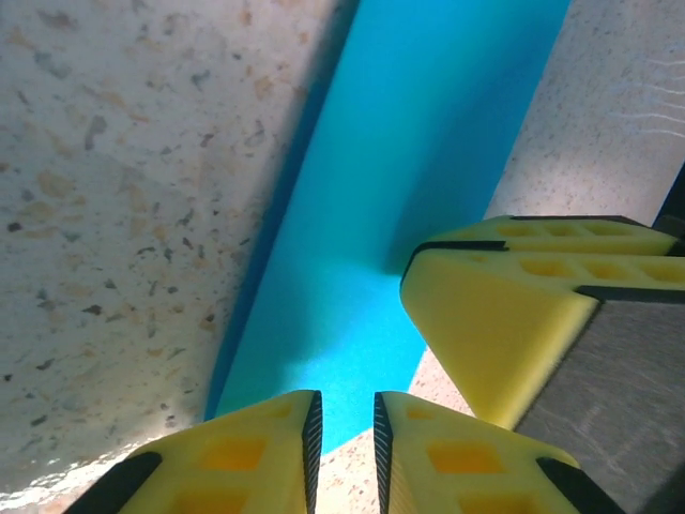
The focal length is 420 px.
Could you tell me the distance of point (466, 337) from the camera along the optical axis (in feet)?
0.29

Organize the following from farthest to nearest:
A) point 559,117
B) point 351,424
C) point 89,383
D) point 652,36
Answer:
point 652,36, point 559,117, point 351,424, point 89,383

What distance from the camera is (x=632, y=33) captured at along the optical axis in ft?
0.65

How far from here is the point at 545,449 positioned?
0.209 feet

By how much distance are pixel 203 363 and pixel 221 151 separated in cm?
4.6

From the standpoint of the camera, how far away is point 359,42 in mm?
81

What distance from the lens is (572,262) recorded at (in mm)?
88

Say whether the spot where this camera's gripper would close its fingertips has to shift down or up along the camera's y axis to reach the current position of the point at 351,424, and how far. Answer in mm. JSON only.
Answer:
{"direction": "down", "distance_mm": 23}

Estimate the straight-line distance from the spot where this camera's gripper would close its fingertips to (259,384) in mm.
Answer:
23

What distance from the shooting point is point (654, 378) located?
74 mm

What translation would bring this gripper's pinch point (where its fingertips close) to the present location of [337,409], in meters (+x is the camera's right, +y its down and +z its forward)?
(-0.003, 0.014, 0.037)

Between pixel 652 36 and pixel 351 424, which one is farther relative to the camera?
pixel 652 36

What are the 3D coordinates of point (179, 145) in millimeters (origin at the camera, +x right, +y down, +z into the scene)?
(-27, -18, 69)

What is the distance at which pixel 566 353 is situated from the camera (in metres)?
0.08

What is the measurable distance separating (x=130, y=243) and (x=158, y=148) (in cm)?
1.7

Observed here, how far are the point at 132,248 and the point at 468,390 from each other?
0.07 m

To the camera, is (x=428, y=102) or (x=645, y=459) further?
(x=428, y=102)

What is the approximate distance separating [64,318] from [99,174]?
0.080 ft

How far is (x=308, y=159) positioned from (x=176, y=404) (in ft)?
0.20

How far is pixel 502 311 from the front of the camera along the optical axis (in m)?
0.08

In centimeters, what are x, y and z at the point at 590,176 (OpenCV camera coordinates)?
(14.6, -4.7, 24.4)

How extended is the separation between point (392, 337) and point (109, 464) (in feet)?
0.27

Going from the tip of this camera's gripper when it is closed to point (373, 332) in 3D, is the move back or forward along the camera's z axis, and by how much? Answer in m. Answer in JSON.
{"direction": "forward", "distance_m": 0.032}

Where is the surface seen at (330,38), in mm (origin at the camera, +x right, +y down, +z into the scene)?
(-2, -42, 81)

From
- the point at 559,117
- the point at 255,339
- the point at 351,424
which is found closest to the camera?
the point at 255,339

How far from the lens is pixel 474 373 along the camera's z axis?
0.09m

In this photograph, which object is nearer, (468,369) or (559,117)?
(468,369)
